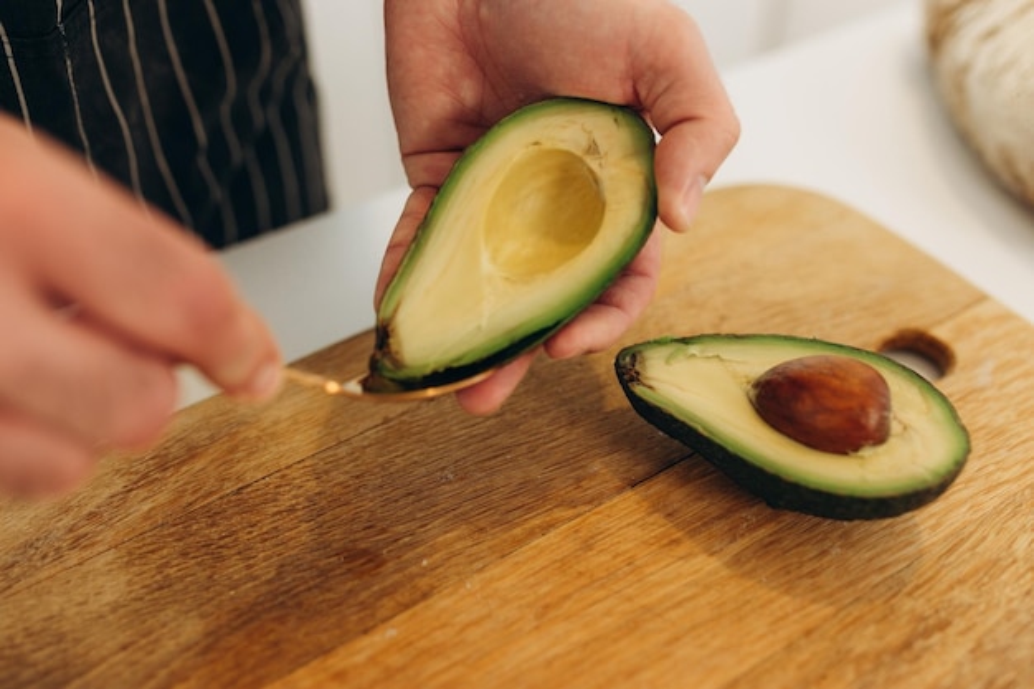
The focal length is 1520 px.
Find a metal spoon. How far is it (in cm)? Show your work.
Position in the image: (375, 392)
Edge pixels: (284, 377), (491, 374)
Size in pixels = √((491 - 284)² + (377 - 374)²) = 207 px
Real size ≈ 6.3 cm
Depth = focal length × real size / size in pixels = 1520 × 6.3 / 207 = 46.3 cm
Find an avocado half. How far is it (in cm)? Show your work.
Position in the image: (780, 461)
Edge pixels: (615, 365), (955, 475)
Size in pixels = √((955 - 615)² + (475 - 365)²) = 357 px
Real size ≈ 11.1 cm
Depth = focal length × real size / size in pixels = 1520 × 11.1 / 357 = 47.3 cm
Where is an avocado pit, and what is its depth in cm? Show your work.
Position in the image: (825, 402)
Edge pixels: (750, 389), (889, 415)
Size in pixels = √((889 - 750)² + (415 - 389)²) = 141 px
Real size ≈ 4.3 cm
Depth = focal length × real size / size in pixels = 1520 × 4.3 / 141 = 46.4 cm
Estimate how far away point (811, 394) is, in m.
0.466
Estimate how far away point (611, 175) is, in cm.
47.9
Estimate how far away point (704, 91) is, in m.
0.498
